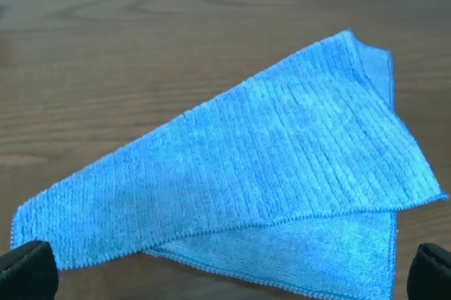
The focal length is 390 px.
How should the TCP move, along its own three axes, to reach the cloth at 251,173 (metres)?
right by 0.017 metres / down by 0.091 metres / forward by 0.180 metres
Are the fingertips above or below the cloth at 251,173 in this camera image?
below
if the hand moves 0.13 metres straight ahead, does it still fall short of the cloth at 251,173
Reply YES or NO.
YES
